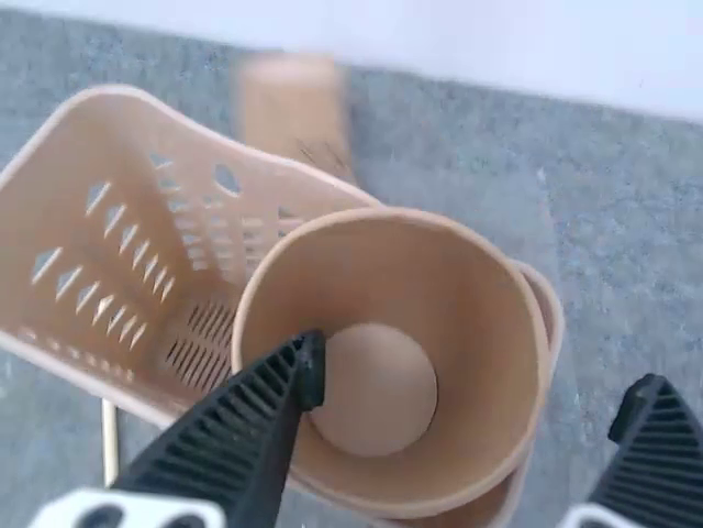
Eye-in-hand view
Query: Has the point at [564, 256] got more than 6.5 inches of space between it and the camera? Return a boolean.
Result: True
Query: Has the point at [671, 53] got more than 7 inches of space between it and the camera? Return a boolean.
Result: True
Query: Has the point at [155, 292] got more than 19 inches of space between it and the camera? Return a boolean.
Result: False
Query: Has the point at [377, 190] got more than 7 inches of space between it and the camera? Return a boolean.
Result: True
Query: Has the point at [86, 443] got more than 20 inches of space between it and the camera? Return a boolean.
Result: False
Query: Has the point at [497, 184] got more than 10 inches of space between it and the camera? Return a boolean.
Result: True
